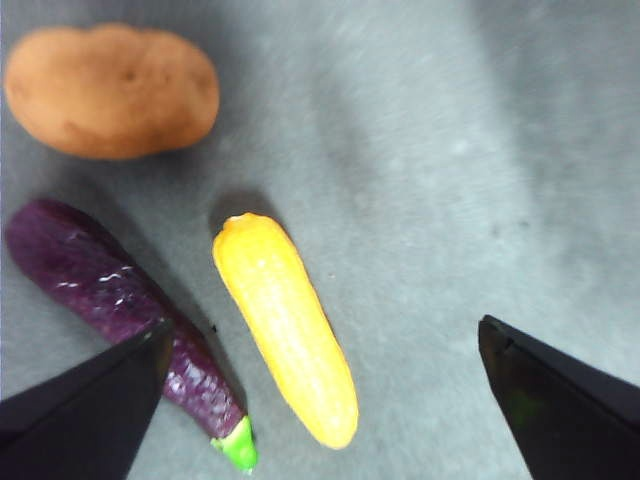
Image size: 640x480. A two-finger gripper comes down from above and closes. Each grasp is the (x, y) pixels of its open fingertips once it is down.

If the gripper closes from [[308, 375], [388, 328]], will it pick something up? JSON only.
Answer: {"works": false, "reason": "finger_hits_object"}

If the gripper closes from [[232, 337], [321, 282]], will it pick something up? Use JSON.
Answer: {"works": true}

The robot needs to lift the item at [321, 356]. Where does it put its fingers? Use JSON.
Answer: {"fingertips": [[238, 356], [333, 301]]}

